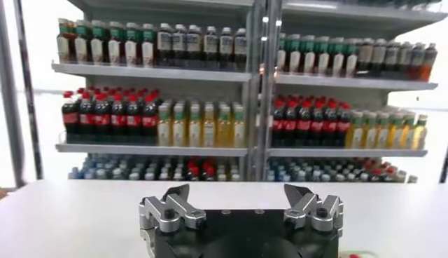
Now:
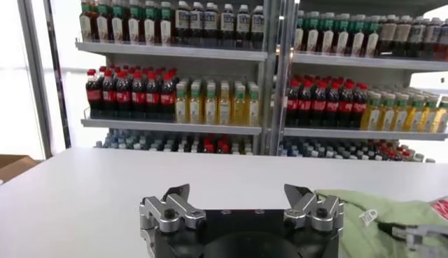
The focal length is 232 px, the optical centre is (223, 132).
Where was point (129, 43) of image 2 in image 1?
[109, 64]
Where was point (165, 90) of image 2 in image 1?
[147, 112]
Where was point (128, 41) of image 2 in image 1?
[108, 63]
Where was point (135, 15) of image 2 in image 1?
[116, 36]
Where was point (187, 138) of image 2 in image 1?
[170, 161]
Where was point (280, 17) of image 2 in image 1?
[262, 39]
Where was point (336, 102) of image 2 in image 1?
[320, 122]
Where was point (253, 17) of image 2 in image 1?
[236, 39]
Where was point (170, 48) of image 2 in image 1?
[152, 69]
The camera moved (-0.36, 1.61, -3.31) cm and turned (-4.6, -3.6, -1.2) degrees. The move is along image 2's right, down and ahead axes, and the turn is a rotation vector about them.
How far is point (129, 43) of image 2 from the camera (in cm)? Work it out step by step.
In image 1: (109, 64)
Lens distortion: small
Corrected for the turn = (109, 64) rotated by (4.6, 3.6, 1.2) degrees = (125, 43)
Shift in x = 125 − 129 = -4 px, too small to triangulate
Estimated depth ≈ 108.2 cm
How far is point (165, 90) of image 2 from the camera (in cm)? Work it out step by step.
In image 1: (147, 112)
Lens distortion: small
Corrected for the turn = (147, 112) rotated by (4.6, 3.6, 1.2) degrees = (163, 92)
Shift in x = 163 − 165 = -2 px, too small to triangulate
Estimated depth ≈ 111.0 cm
